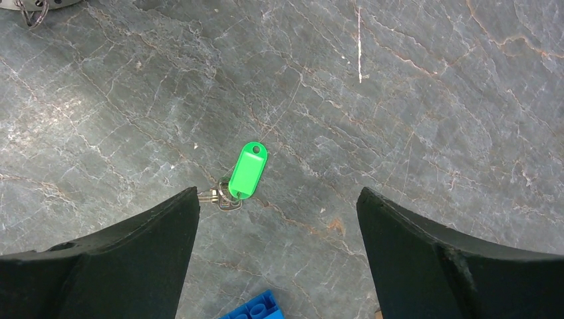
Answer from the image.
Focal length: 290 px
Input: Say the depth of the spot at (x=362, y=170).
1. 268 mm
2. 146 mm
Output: 1
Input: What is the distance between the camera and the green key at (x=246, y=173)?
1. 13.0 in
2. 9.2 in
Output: 2
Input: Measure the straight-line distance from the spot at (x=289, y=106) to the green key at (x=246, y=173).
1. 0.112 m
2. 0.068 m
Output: 2
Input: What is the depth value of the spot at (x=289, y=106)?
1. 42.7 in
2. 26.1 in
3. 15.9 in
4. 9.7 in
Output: 4
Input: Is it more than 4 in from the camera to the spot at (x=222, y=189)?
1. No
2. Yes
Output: 2
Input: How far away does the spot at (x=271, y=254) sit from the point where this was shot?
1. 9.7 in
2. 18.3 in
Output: 1
